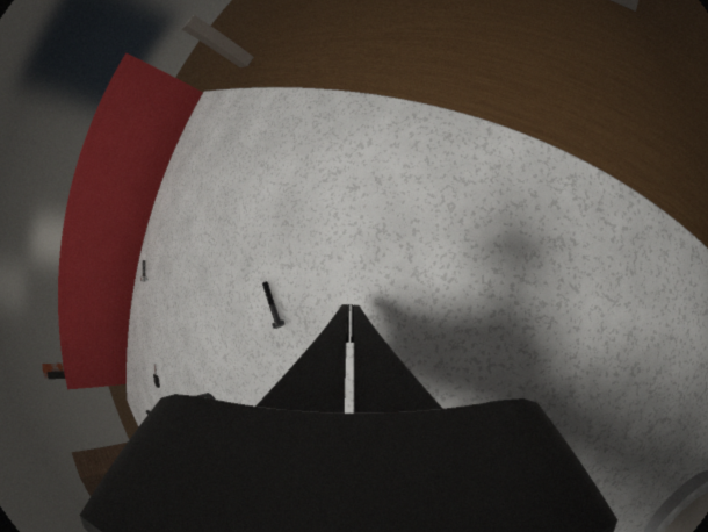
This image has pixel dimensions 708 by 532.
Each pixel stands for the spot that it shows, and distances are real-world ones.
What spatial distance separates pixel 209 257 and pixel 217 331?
0.297ft

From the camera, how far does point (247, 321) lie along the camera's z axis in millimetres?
252

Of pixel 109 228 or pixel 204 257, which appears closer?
pixel 204 257

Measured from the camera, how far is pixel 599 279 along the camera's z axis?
0.118 metres

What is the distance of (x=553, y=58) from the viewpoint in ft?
2.071

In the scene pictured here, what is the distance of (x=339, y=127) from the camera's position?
0.220 m

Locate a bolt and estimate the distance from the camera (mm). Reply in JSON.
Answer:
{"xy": [273, 307], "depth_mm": 226}

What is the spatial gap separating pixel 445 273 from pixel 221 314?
24.1 cm

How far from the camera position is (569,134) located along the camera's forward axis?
628 mm

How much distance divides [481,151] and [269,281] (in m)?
0.208

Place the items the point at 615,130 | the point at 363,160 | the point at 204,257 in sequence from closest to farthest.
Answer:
the point at 363,160 < the point at 204,257 < the point at 615,130

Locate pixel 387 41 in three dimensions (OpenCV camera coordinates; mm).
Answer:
(162, -1118, 1001)

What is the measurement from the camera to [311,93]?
0.243 metres

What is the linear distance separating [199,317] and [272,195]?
0.610 ft

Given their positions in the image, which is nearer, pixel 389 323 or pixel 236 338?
pixel 389 323

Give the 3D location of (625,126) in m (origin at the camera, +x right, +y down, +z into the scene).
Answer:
(0.971, -0.497, 0.507)

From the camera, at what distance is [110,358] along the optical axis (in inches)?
19.98

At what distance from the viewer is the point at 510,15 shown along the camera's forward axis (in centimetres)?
70.3
